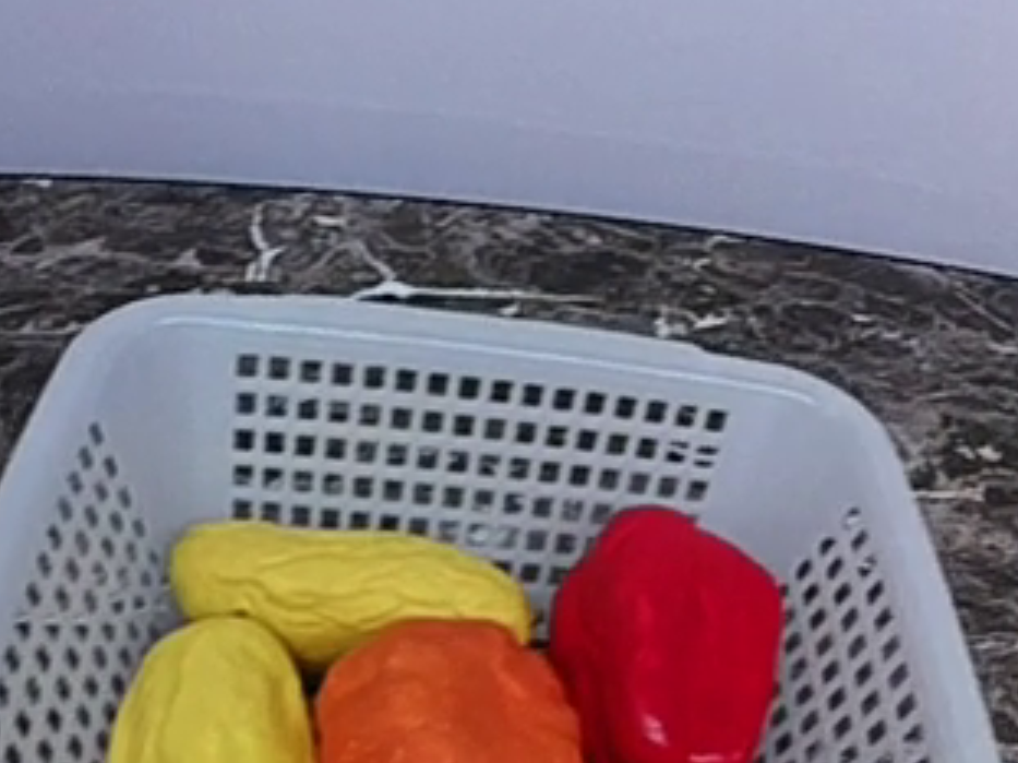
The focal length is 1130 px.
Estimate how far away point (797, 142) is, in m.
0.631
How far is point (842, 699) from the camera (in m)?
0.335
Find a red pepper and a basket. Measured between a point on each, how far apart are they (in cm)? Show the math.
Red pepper: at (669, 617), depth ≈ 33.6 cm
Basket: at (479, 433), depth ≈ 37.2 cm
Difference across the image ≈ 8.2 cm
Depth difference = 37.2 − 33.6 = 3.6 cm
Total distance = √(difference across the image² + depth difference²) = √(8.2² + 3.6²) = 9.0 cm
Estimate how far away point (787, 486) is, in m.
0.374
